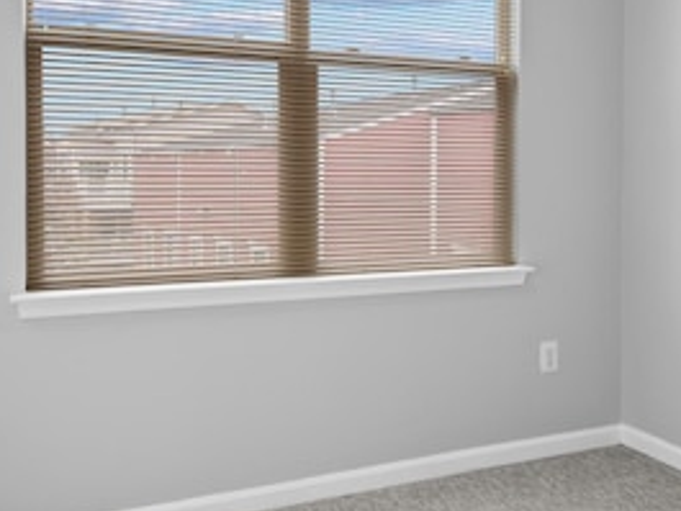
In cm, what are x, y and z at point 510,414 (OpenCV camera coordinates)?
(70, 64, 324)

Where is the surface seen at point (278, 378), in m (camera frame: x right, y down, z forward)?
(-0.22, 0.43, 2.82)

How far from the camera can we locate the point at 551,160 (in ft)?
10.5

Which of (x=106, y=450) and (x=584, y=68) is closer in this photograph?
(x=106, y=450)

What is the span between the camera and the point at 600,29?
10.6 feet

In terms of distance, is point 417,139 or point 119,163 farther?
point 417,139

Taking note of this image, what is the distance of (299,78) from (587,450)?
2.00 meters

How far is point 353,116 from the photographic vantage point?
289 centimetres

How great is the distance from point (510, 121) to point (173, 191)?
1398 mm

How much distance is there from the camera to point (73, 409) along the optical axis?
254cm

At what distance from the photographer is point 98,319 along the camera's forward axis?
2537 mm

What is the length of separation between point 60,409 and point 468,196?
1686 millimetres

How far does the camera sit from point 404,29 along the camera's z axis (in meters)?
2.93

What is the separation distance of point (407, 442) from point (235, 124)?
138cm

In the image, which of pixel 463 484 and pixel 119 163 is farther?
pixel 463 484

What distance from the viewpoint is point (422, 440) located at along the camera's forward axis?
10.1 ft

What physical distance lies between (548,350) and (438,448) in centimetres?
63

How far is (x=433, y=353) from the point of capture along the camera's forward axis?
307 cm

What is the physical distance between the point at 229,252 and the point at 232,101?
0.53 m

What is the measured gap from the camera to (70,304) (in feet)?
8.09

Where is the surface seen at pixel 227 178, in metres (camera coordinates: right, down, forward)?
(-0.39, -0.28, 2.70)
